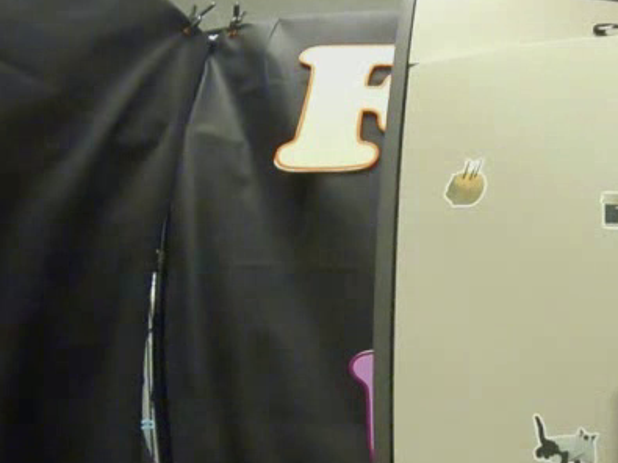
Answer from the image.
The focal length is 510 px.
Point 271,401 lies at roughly 76.4cm from the camera.
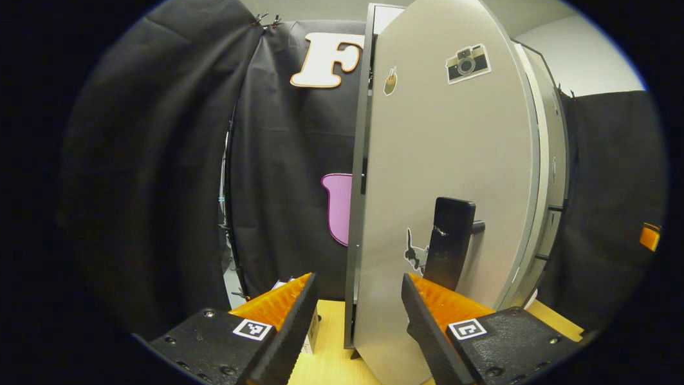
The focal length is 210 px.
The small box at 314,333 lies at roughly 50.2cm from the camera.
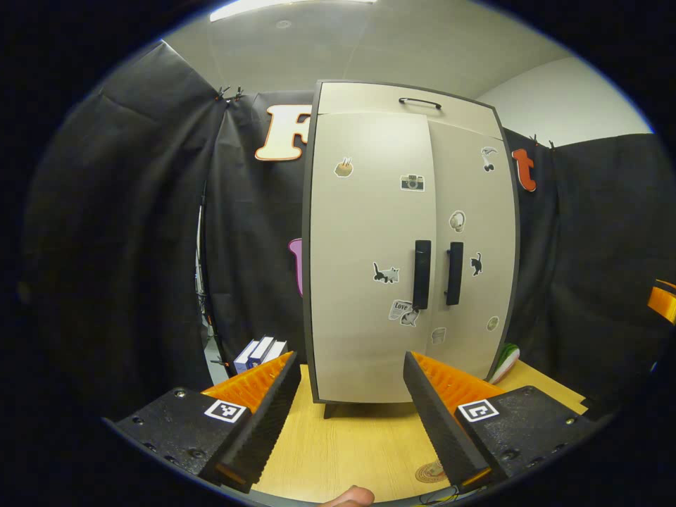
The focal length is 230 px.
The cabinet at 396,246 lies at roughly 42.1cm from the camera.
